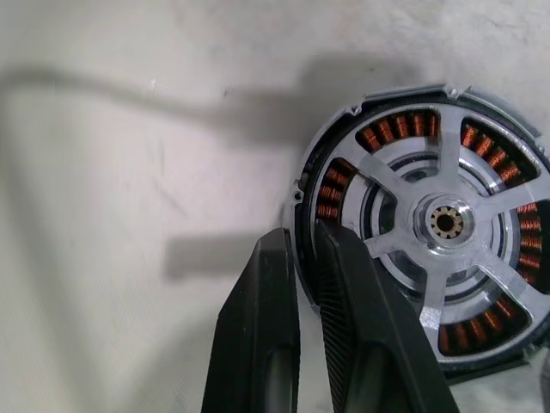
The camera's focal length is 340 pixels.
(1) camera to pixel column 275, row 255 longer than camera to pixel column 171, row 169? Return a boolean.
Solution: False
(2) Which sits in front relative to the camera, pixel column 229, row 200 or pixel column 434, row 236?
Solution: Pixel column 434, row 236.
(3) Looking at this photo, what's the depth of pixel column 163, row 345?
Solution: 10.9 centimetres.
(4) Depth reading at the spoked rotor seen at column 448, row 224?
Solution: 9.7 centimetres.
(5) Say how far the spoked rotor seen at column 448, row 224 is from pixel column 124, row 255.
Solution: 10.1 centimetres.
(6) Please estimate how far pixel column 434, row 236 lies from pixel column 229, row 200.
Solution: 6.6 centimetres.
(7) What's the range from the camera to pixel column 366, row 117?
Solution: 10.8 centimetres.
